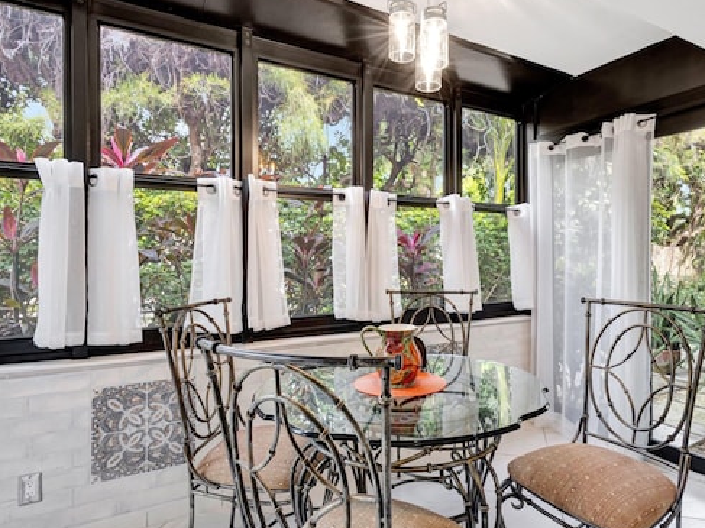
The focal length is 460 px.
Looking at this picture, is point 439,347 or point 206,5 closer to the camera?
point 206,5

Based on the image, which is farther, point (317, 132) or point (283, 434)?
point (317, 132)

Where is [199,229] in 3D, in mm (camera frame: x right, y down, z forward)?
(-743, -170, 2345)

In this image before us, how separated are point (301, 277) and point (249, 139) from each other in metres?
0.80

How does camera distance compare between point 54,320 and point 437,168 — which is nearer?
point 54,320

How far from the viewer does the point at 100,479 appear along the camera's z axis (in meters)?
2.11

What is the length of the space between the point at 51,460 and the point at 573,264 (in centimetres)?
299

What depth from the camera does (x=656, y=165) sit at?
2653 millimetres

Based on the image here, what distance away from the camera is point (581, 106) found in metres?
2.96

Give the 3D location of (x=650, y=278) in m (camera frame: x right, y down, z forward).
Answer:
(1.75, 0.08, 2.57)

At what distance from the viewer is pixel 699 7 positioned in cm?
162

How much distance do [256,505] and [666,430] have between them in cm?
269

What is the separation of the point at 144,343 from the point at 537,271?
255 cm

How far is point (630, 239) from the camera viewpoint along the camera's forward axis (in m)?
2.56

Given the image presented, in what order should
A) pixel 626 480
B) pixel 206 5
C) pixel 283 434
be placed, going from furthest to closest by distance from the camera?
pixel 206 5 > pixel 283 434 > pixel 626 480

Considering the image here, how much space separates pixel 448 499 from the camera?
235 cm

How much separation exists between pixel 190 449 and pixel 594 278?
247cm

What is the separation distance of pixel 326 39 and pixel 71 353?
6.70ft

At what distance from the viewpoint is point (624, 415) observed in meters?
2.63

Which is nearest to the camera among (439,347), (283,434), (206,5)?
(283,434)

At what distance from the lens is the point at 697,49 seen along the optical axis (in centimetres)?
226

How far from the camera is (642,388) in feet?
8.42

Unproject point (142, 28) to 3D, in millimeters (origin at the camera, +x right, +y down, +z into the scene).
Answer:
(-1001, -1135, 2331)
